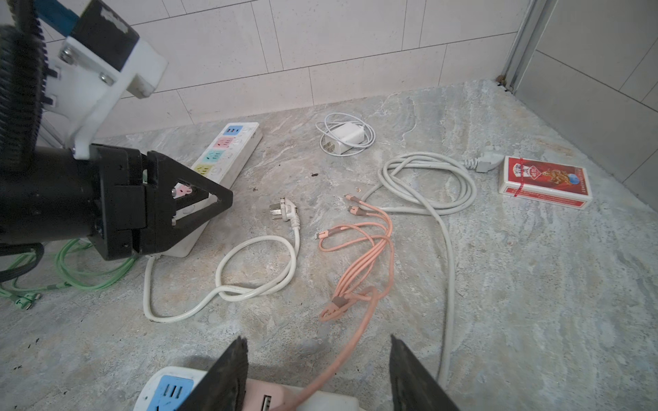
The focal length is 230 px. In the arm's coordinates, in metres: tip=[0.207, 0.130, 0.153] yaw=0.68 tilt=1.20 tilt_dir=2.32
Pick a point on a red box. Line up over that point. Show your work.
Red box: pixel (553, 183)
Spot straight below the gripper: (340, 396)
Error right in the picture ≈ 0.288 m
Error up in the picture ≈ 0.204 m
Picture right, in the arm's axes = (cos(yaw), sin(yaw)) = (cos(0.68), sin(0.68)) = (0.778, 0.629)
Picture up, in the arm's axes = (-sin(yaw), cos(yaw)) = (-0.629, 0.778)
Move = error right · picture right + error up · picture up = 0.288 · (0.778, 0.629) + 0.204 · (-0.629, 0.778) = (0.096, 0.340) m
New position = tip + move = (0.207, 0.130) + (0.096, 0.340) = (0.303, 0.470) m
Distance to move = √(0.096² + 0.340²) = 0.353 m
Already lined up (within 0.02 m)? 0.353 ≥ 0.02, so no
